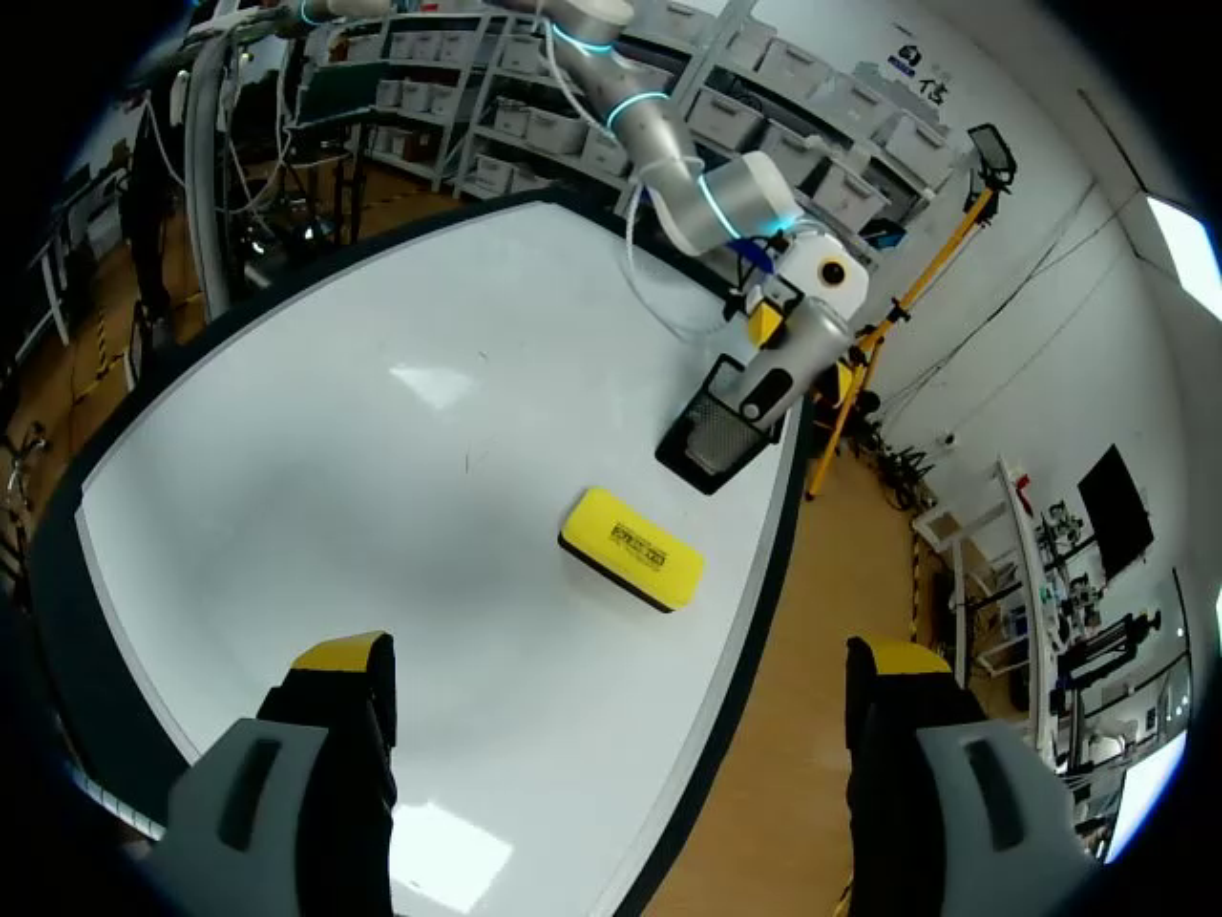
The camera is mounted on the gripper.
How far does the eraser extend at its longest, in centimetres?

about 11.4 centimetres

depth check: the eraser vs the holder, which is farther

the holder

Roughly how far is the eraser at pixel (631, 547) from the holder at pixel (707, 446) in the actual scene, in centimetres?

about 12.2 centimetres

